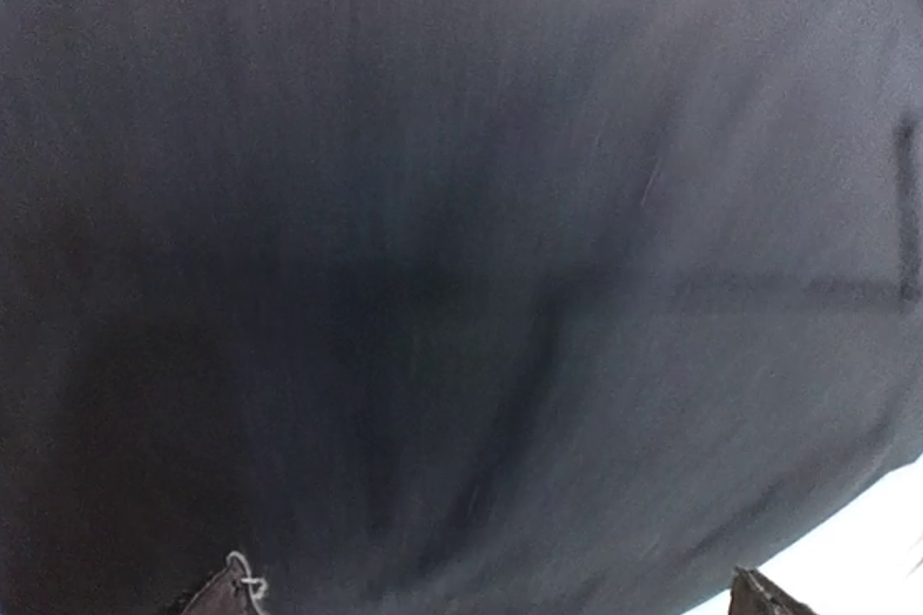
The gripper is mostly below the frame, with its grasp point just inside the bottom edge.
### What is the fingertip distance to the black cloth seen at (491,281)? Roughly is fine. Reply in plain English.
roughly 80 mm

